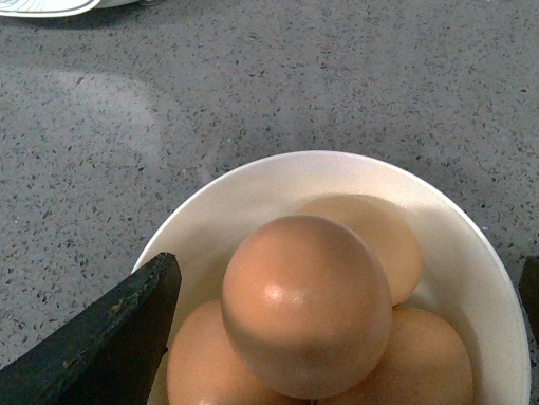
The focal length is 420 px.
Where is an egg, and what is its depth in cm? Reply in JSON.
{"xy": [308, 296], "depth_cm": 8.9}
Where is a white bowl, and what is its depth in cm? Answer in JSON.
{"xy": [465, 286], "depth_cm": 13.7}
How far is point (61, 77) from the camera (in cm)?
25.1
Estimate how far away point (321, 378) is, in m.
0.10
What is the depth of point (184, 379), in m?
0.12
